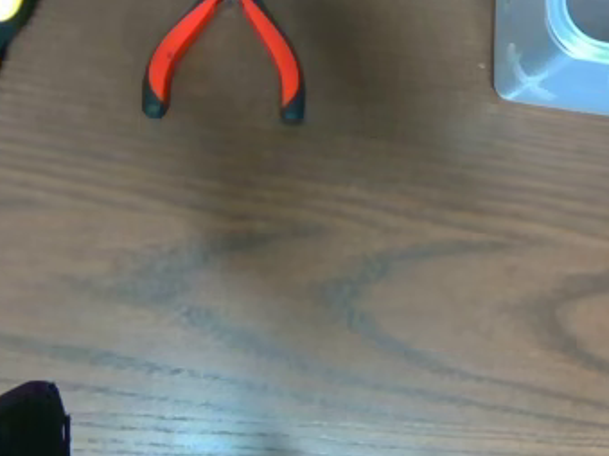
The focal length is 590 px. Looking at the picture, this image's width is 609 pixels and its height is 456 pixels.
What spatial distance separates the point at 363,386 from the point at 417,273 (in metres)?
0.06

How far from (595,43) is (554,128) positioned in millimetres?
98

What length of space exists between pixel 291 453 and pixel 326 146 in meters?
0.16

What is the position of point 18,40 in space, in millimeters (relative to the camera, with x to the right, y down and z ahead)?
(-145, -96, 305)

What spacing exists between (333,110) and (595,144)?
5.90 inches

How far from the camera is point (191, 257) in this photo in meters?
0.30

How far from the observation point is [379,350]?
298 mm

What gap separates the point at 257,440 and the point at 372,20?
22.8cm

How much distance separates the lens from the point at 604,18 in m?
0.32

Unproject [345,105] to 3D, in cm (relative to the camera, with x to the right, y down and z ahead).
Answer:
(2.3, -6.6, 31.1)

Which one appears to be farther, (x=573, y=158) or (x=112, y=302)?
(x=573, y=158)

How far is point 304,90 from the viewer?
12.19 inches

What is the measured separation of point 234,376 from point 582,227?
202mm

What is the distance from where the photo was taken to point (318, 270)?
30.1 centimetres

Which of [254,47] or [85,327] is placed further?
[254,47]

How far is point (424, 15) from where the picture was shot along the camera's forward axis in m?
0.32

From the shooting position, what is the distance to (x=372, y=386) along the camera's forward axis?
0.970 feet

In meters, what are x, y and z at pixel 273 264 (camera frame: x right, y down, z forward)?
(-0.015, 0.019, 0.300)

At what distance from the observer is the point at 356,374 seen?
0.30 metres

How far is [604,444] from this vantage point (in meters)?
0.30
